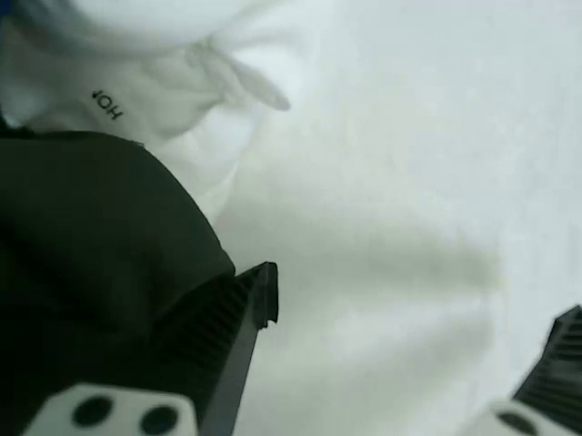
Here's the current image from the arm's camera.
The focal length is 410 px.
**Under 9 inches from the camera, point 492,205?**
yes

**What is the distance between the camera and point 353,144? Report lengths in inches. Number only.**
4.8

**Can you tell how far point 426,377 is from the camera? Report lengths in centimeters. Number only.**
13.1

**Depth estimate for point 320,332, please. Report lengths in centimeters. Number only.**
12.9

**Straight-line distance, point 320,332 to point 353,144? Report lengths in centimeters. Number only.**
5.9

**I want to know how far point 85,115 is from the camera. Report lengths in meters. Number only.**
0.120

